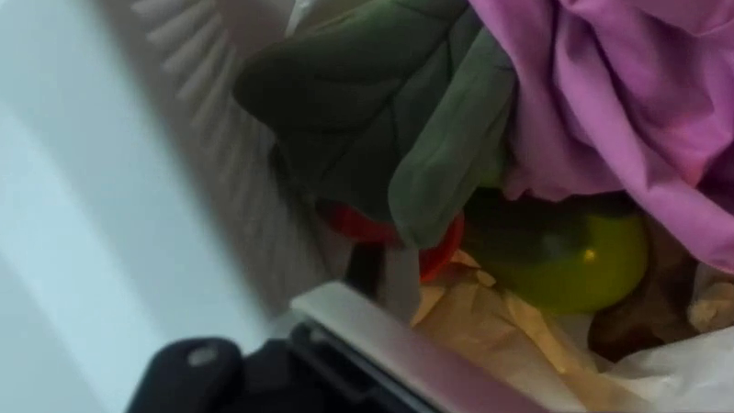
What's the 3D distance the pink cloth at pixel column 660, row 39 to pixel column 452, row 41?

around 5.8 cm

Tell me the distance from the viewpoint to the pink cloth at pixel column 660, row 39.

around 17.4 cm

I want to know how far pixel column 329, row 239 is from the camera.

around 24.2 cm

